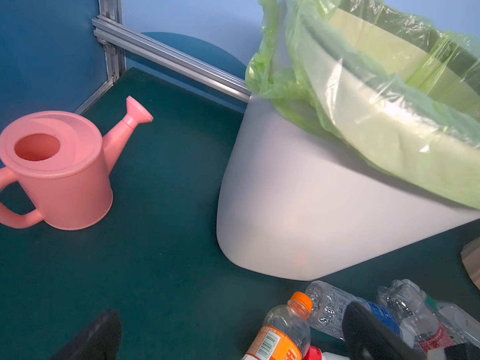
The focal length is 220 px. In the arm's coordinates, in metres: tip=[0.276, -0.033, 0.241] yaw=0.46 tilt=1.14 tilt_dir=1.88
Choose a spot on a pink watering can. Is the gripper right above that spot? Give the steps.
Pink watering can: at (58, 156)
Going straight down, the gripper lands at: (166, 353)
Gap right in the image ≈ -0.148 m
Gap up in the image ≈ 0.154 m
Image right, in the arm's axes = (cos(yaw), sin(yaw)) = (cos(0.46), sin(0.46)) = (0.896, 0.444)
Image up, in the arm's axes = (-sin(yaw), cos(yaw)) = (-0.444, 0.896)
Move = gap right * image right + gap up * image up = -0.148 * (0.896, 0.444) + 0.154 * (-0.444, 0.896) = (-0.201, 0.072) m
Goal = tip + move = (0.276, -0.033) + (-0.201, 0.072) = (0.075, 0.039) m
Length of the move = sqrt((-0.201)^2 + 0.072^2) = 0.214 m
Lined up (within 0.02 m)? 0.214 >= 0.02, so no
